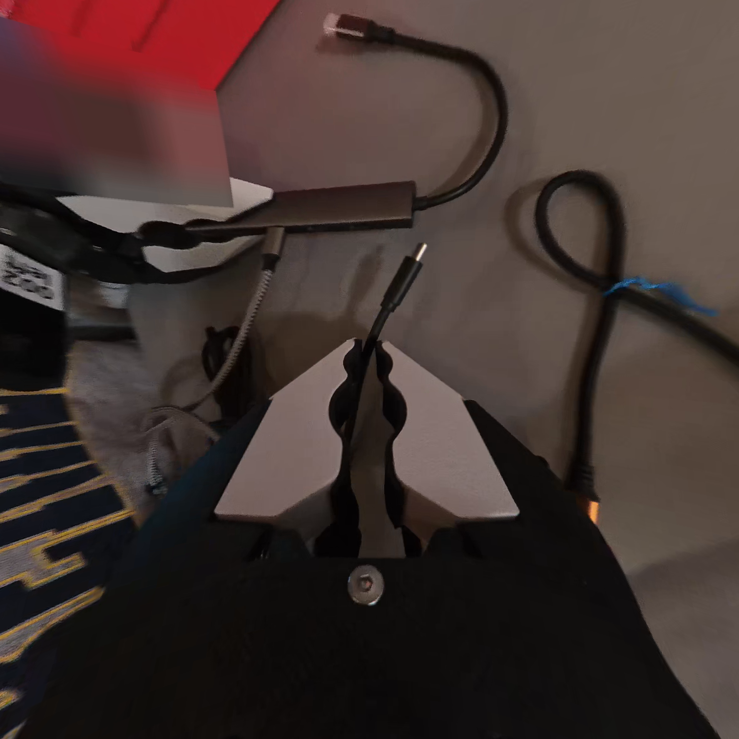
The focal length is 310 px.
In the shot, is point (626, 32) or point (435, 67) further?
point (435, 67)

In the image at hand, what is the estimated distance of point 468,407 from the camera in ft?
0.305

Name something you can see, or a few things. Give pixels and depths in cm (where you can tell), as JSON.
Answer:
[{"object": "hub", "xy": [344, 208], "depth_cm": 14.6}, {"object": "black usb-c cable", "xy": [402, 281]}]

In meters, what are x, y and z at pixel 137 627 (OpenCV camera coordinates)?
(-0.036, 0.040, 0.049)

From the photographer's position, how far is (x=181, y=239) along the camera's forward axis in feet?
0.606

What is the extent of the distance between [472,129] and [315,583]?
0.194 meters

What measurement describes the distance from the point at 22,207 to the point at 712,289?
1.005 ft

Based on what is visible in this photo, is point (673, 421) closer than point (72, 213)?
Yes

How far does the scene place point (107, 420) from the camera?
0.250 meters

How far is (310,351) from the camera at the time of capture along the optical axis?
18.6cm

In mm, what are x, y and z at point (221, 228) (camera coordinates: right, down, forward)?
(-76, -73, 160)

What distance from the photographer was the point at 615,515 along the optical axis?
116 millimetres

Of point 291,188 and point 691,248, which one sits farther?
point 291,188

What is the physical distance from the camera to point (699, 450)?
108 millimetres

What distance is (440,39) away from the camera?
165mm

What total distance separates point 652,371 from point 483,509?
0.099m

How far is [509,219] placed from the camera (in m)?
0.142

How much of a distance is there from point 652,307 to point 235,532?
14.8 centimetres
